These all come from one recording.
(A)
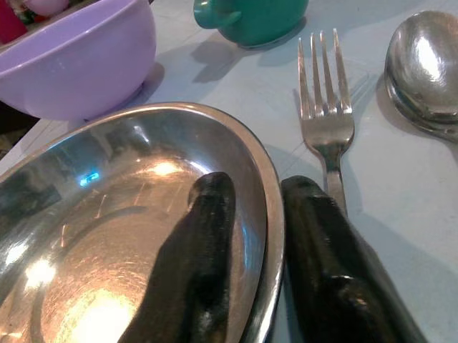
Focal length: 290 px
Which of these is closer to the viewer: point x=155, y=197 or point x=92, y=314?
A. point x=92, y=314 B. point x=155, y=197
A
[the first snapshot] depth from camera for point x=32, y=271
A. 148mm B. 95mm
A
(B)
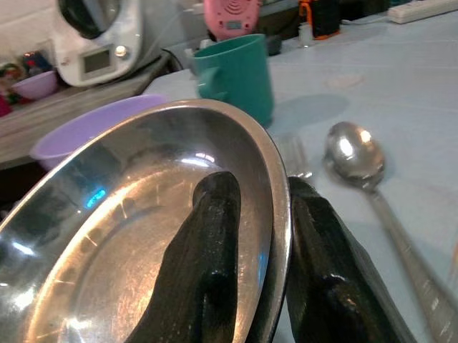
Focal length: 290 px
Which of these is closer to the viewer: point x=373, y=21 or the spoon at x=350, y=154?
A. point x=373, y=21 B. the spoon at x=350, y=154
B
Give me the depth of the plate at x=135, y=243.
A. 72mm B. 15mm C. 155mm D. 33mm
C
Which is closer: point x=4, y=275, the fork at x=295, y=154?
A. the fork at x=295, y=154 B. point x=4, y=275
B
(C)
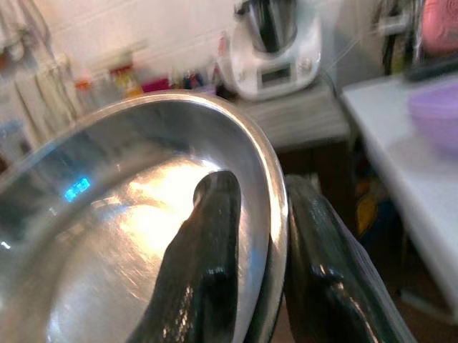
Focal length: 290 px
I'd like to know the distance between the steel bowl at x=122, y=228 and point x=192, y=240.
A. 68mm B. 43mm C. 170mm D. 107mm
D
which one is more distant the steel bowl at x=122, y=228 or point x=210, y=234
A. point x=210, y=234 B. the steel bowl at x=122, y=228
B
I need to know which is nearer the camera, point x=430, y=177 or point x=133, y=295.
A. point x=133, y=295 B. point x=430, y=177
A
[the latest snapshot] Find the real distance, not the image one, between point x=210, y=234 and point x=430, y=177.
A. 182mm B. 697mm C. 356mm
C
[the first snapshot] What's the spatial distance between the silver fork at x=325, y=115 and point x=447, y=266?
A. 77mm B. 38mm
A
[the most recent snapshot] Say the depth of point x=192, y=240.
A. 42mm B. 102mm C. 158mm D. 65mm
D
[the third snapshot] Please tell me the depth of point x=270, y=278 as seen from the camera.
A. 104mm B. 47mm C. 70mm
C
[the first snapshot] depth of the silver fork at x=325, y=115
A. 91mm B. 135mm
B
